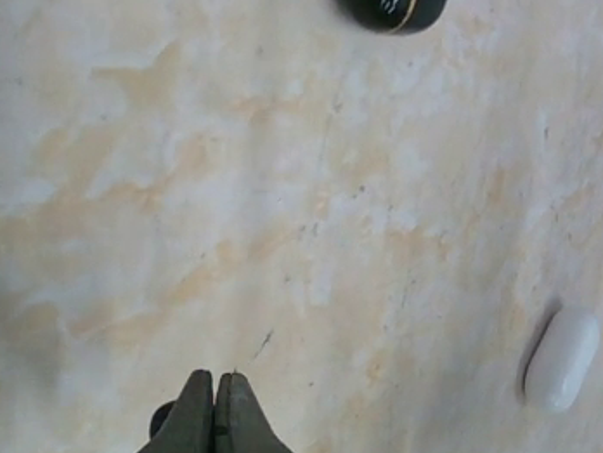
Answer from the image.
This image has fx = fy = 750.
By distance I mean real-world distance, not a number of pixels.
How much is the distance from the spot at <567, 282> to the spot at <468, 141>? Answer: It comes to 6.9 inches.
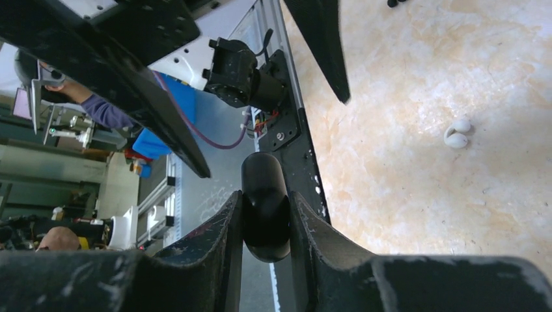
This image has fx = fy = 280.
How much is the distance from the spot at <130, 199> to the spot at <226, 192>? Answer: It comes to 148.9 inches.
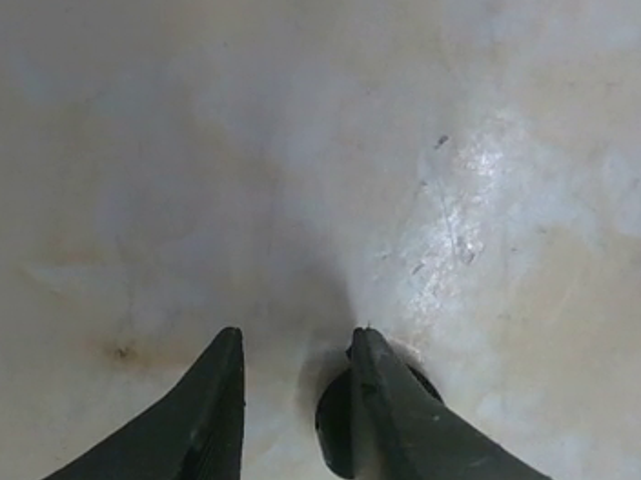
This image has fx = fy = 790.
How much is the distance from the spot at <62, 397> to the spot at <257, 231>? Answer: It comes to 2.0 inches.
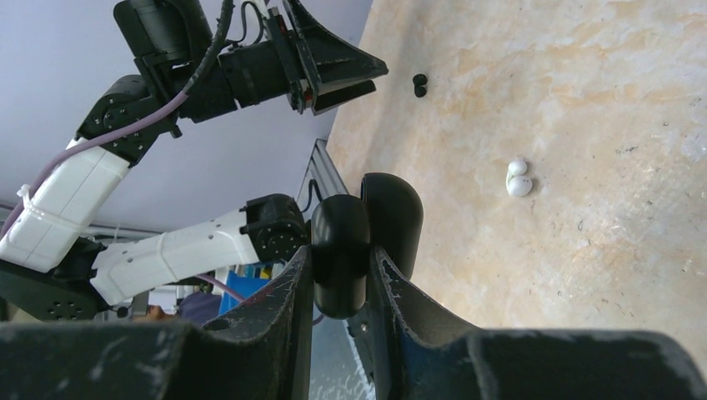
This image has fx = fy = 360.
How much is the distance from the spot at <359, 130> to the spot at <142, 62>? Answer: It comes to 12.9 inches.
